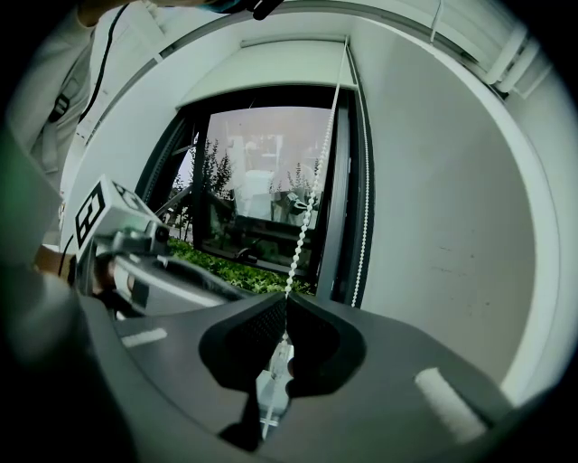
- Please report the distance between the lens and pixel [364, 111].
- Around 27.4cm.
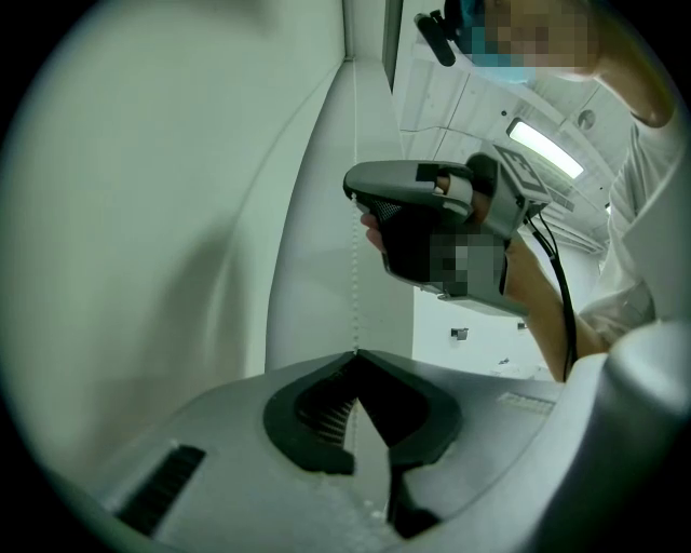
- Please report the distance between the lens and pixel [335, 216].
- Around 25.7cm.
